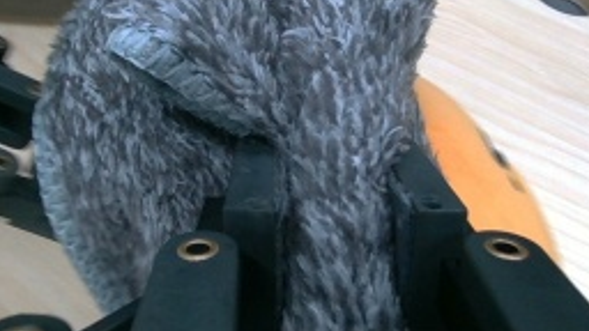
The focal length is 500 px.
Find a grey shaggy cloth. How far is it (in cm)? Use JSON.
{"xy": [249, 35], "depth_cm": 9.2}
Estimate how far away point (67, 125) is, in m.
0.093
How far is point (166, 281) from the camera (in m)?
0.063
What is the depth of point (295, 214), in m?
0.081
